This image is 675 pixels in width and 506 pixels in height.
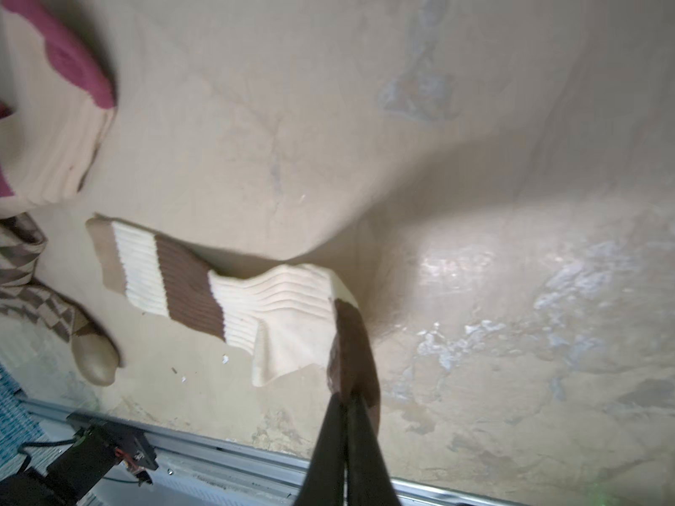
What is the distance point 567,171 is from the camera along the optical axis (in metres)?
0.111

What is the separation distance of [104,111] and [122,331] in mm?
216

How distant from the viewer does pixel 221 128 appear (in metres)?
0.162

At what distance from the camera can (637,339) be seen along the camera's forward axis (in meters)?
0.125

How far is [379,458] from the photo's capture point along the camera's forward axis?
6.8 cm

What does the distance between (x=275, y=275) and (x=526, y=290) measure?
0.140m

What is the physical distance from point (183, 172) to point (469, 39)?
17.2cm

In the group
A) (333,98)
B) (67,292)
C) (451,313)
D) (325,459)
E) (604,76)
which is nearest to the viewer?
(325,459)

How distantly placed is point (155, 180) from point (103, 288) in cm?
15.6

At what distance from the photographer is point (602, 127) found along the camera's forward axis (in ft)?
0.333

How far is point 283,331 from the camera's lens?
20.0cm

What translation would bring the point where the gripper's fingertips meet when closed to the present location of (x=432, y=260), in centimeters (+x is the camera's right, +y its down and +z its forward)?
(4.6, -4.7, 5.1)

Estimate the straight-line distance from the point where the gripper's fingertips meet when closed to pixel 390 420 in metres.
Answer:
0.133

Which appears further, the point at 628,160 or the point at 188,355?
the point at 188,355

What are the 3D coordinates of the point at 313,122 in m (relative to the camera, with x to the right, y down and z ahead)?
(-0.012, -0.060, 0.141)

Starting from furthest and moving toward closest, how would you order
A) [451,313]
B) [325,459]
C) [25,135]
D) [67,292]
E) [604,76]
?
1. [67,292]
2. [25,135]
3. [451,313]
4. [604,76]
5. [325,459]

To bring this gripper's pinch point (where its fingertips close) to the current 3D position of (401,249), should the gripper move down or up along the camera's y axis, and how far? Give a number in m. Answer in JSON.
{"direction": "up", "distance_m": 0.052}

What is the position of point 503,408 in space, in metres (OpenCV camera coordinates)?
(0.099, 0.086, 0.166)

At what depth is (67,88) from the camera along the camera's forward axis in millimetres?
195

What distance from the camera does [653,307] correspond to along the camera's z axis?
4.62 inches

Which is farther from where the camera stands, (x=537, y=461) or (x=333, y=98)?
(x=537, y=461)

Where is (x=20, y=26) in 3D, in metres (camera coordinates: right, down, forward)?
(-0.205, -0.137, 0.189)

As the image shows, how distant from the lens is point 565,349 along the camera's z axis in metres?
0.139

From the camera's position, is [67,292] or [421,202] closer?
[421,202]

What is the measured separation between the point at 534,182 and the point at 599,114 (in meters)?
0.028

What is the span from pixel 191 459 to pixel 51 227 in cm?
30.4

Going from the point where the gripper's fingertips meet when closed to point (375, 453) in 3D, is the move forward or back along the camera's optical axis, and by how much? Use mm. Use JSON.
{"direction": "back", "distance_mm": 27}
